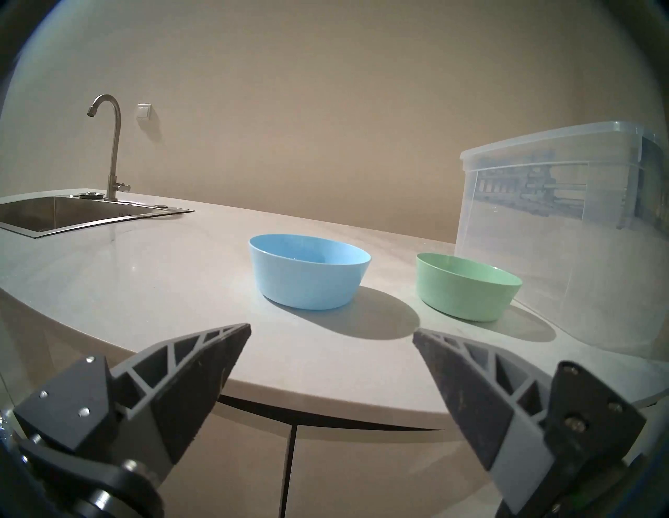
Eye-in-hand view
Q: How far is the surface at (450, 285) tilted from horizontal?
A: around 74°
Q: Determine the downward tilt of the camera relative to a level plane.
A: around 14°
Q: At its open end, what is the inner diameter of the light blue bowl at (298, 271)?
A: around 112 mm
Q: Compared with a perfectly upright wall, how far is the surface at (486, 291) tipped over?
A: around 13°
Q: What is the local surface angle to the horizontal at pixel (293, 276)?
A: around 75°
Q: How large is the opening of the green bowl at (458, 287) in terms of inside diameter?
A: around 113 mm
